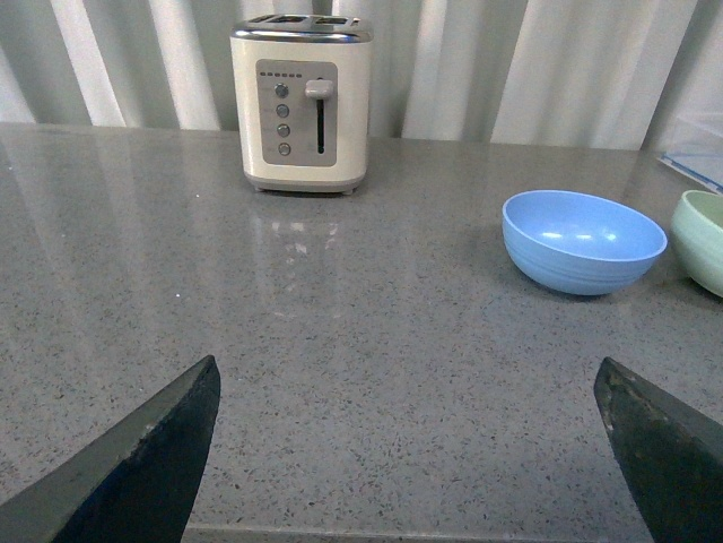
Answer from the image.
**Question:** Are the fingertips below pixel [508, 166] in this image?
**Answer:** Yes.

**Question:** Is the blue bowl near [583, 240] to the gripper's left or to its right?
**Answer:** Right.

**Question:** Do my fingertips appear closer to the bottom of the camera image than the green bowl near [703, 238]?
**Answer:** Yes.

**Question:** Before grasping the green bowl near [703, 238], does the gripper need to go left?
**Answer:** No.

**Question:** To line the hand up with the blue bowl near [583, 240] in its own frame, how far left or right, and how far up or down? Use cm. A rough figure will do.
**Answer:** 21 cm to the right, then 12 cm down.

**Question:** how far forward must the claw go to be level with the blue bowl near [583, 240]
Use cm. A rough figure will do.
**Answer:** 32 cm.

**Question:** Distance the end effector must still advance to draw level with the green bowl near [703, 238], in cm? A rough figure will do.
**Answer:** 26 cm.

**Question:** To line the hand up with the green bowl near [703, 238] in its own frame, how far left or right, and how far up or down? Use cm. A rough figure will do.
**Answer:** 27 cm to the right, then 8 cm down.

